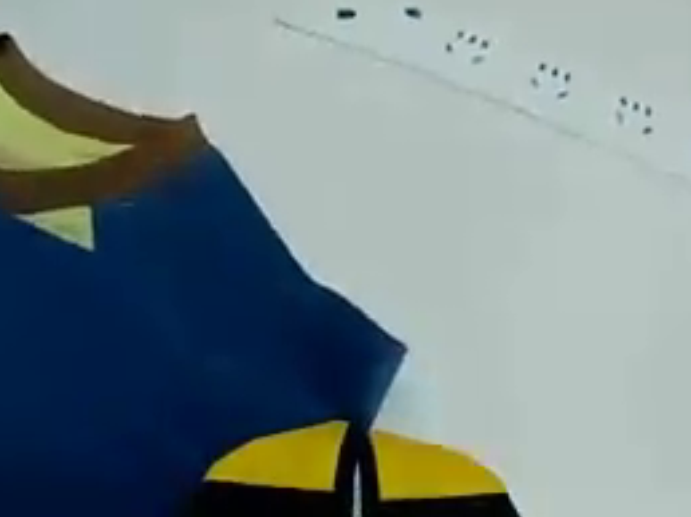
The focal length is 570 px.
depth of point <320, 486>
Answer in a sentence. I'd estimate 3 inches.
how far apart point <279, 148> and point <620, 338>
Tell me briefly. About 5 inches apart.
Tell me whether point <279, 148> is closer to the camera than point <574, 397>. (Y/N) N
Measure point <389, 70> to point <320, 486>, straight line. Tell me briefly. Roughly 7 inches.
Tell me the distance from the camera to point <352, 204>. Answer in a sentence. It's about 7 inches away.
